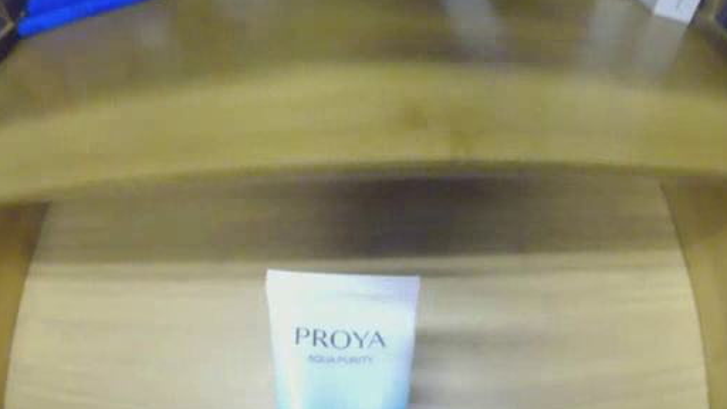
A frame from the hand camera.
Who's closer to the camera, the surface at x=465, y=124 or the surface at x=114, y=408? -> The surface at x=465, y=124.
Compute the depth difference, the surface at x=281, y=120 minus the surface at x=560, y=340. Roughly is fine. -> -3 centimetres.
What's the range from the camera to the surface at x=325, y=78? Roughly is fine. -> 21 centimetres.
